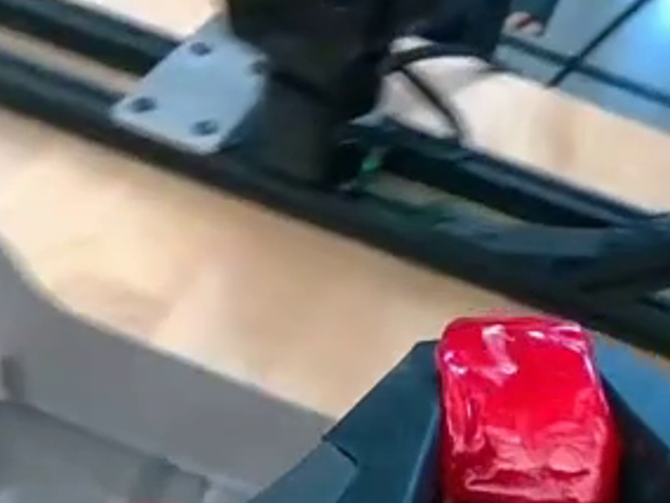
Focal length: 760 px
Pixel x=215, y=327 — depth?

11.4in

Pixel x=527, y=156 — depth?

15.1in

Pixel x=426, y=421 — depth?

3.1in

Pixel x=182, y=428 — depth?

9.6in

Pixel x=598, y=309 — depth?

12.2in

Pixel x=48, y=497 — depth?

9.5in

